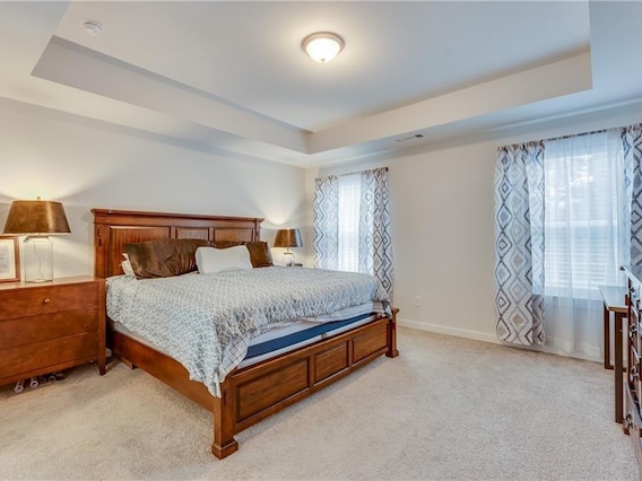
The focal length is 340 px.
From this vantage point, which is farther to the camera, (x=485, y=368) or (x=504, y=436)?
(x=485, y=368)

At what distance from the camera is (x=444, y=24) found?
92.6 inches

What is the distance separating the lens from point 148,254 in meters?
3.18

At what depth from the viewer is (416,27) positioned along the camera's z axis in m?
2.39

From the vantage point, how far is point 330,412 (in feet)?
7.53

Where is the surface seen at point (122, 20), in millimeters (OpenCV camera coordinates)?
(-1326, -1467, 2219)

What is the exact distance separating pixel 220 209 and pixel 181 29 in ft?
7.96

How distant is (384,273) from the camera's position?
4.58 meters

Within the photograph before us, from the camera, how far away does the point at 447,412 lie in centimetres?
232

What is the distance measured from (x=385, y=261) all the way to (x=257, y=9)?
326 cm

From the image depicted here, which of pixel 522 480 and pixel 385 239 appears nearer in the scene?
pixel 522 480

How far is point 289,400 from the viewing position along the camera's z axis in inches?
90.3

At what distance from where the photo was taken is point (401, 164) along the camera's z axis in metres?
4.57

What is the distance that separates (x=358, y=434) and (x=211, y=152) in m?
3.66

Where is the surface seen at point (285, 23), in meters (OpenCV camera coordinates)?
(-0.25, -1.48, 2.30)

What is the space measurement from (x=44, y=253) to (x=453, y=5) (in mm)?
3732

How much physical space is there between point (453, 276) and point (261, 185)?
2.91m

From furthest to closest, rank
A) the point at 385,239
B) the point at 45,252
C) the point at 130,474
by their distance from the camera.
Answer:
the point at 385,239 → the point at 45,252 → the point at 130,474

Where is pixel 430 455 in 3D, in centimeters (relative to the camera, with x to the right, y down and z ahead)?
(59, 118, 188)

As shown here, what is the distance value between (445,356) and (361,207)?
7.51ft

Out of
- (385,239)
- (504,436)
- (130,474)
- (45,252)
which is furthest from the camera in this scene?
(385,239)

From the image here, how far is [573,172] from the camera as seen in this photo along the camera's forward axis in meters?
3.36

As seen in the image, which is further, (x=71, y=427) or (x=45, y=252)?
(x=45, y=252)
